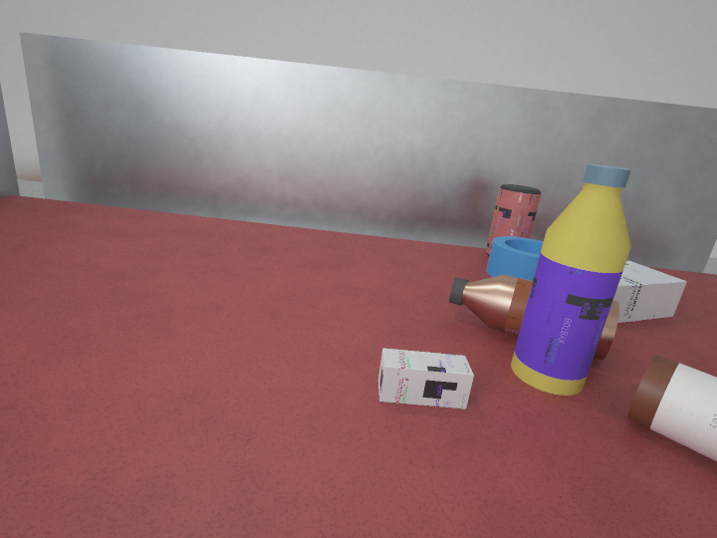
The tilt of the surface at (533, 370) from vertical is 1 deg.
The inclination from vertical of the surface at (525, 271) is 0 deg.
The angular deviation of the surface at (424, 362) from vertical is 90 deg.
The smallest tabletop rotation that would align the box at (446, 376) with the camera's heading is 88 deg.
